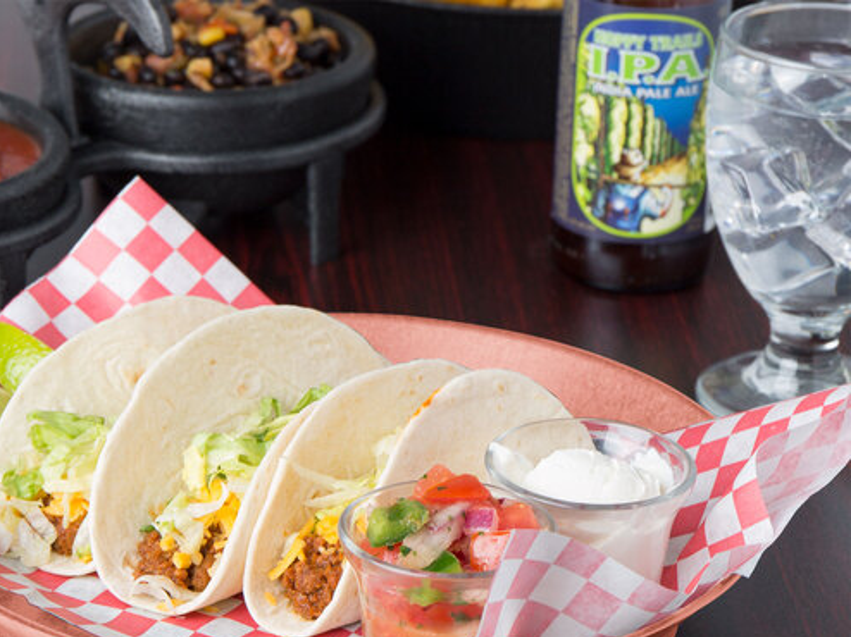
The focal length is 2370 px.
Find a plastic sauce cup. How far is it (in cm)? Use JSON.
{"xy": [600, 519], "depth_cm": 72.6}
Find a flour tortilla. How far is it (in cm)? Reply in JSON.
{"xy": [407, 460], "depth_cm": 77.3}
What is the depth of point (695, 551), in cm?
76.4
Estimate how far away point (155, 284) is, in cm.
90.8
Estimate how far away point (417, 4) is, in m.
1.15
